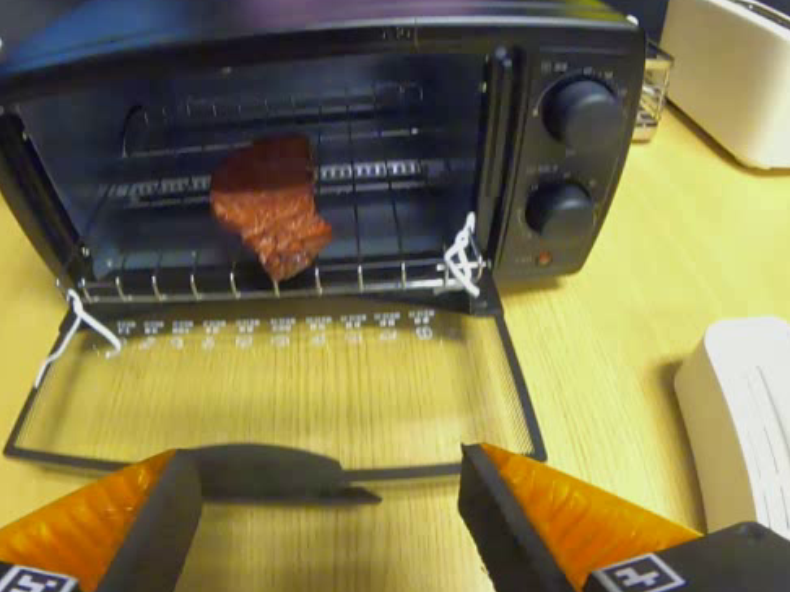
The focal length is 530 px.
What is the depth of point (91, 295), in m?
0.288
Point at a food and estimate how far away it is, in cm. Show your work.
Position in the image: (265, 212)
Edges: (221, 222), (312, 199)
Span in pixels = sqrt((312 - 221)**2 + (222 - 199)**2) = 94 px
True span ~ 4.9 cm
Depth = focal length * true span / span in pixels = 530 * 4.9 / 94 = 27.6 cm
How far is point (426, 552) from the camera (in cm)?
19.8
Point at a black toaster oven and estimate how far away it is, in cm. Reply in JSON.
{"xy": [460, 195], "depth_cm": 29.6}
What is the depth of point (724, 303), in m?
0.285
